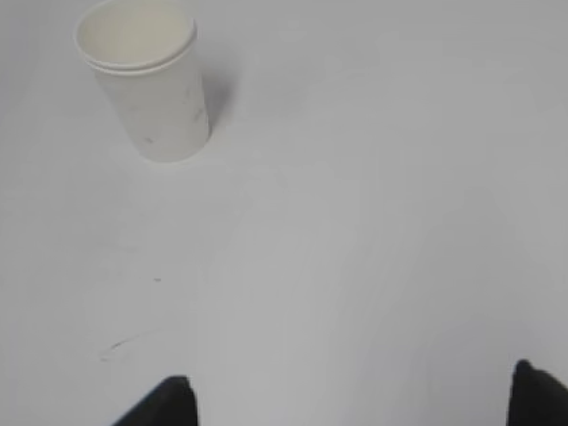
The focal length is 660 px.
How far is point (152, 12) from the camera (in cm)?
42.7
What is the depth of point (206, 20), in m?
0.55
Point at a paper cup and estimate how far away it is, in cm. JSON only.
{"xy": [149, 76], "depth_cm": 39.3}
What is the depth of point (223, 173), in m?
0.45
